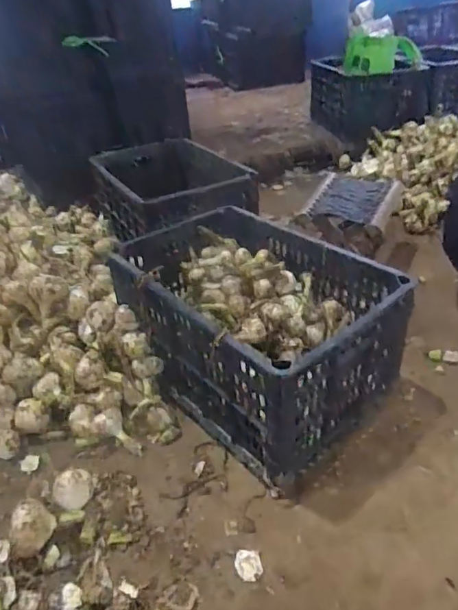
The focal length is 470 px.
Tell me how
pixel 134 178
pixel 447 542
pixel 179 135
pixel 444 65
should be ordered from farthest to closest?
1. pixel 444 65
2. pixel 134 178
3. pixel 179 135
4. pixel 447 542

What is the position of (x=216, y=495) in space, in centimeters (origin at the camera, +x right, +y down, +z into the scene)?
(-1.8, 27.6, 68.4)

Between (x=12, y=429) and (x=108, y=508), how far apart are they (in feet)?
0.716

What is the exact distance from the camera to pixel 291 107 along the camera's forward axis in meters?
2.004

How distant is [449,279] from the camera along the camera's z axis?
106.6 cm

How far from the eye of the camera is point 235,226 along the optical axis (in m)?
0.912

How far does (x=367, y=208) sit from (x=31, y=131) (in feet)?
3.774

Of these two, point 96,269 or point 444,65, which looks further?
point 444,65

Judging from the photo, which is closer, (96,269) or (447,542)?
(447,542)

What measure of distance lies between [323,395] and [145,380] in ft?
1.039

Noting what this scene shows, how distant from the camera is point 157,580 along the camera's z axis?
0.596 m

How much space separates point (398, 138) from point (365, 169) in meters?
0.335

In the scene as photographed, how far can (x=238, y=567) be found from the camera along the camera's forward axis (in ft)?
1.962

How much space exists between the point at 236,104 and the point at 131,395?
1789 mm

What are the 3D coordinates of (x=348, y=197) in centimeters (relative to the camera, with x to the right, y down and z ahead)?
(27.5, -24.7, 108.6)

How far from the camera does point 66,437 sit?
777mm

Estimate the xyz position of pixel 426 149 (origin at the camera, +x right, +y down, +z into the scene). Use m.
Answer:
(0.617, -0.488, 1.480)

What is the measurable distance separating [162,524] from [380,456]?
33.9cm

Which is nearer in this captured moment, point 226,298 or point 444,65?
point 226,298

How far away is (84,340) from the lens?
2.703 feet

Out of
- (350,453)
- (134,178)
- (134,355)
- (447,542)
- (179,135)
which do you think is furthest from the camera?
(134,178)

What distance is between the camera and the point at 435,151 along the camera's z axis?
1430 mm

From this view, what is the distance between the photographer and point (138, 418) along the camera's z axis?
2.599ft
